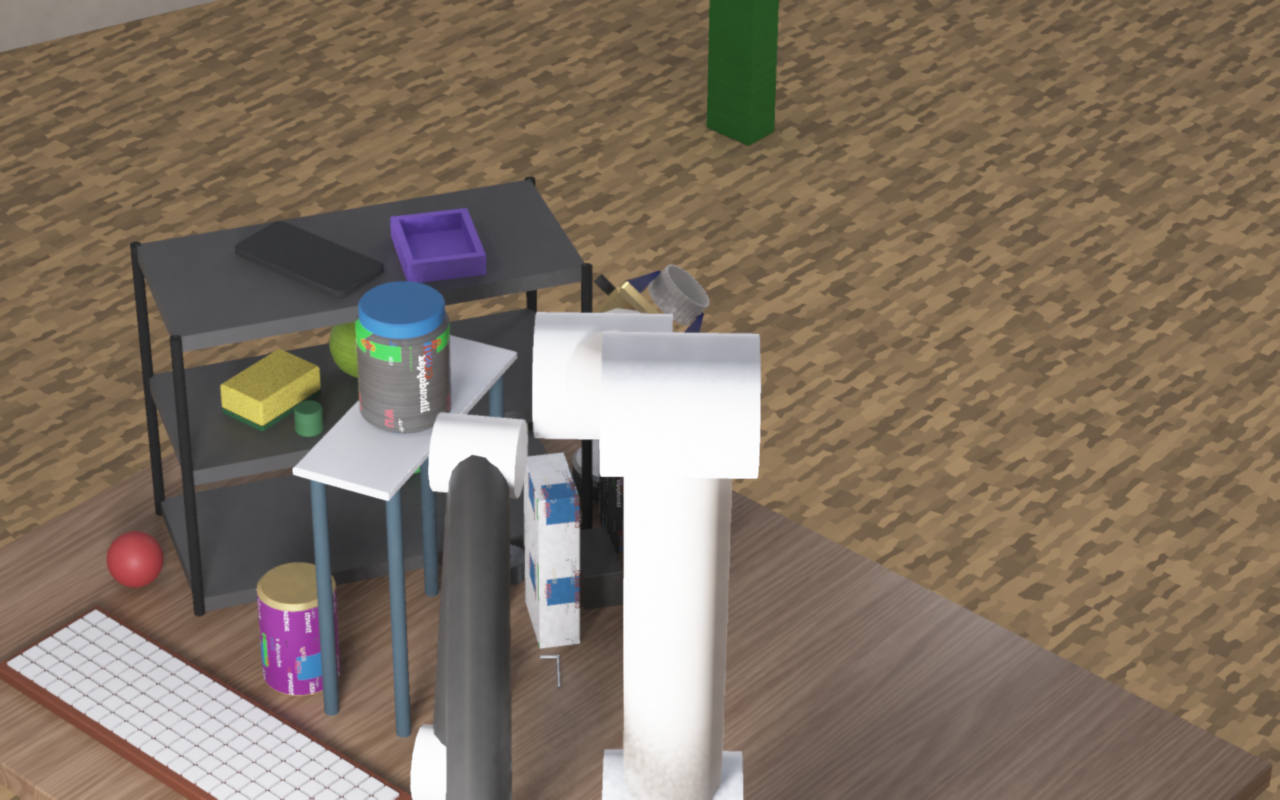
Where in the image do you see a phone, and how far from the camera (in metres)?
(309, 259), 3.011 metres

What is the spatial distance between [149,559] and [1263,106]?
115.59 inches

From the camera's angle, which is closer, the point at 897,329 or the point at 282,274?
the point at 282,274

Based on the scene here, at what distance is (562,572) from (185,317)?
432 millimetres

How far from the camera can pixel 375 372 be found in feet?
9.160

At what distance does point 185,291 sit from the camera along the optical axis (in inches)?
117.17

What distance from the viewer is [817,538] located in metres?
3.197

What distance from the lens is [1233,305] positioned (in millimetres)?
4919

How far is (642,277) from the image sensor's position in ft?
9.289

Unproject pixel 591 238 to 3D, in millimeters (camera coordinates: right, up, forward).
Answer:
(-79, 262, 5076)

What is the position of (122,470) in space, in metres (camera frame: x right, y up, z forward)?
(-0.748, -0.102, 4.517)

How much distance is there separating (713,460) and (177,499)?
42.79 inches

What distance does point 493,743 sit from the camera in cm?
238.3

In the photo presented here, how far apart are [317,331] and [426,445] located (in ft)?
6.727

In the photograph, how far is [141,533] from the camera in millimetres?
3103

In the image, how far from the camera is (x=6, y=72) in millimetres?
5542

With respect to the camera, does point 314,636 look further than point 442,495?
No

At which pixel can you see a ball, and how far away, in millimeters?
(135, 559), 3083 millimeters

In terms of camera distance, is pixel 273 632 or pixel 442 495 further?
pixel 442 495
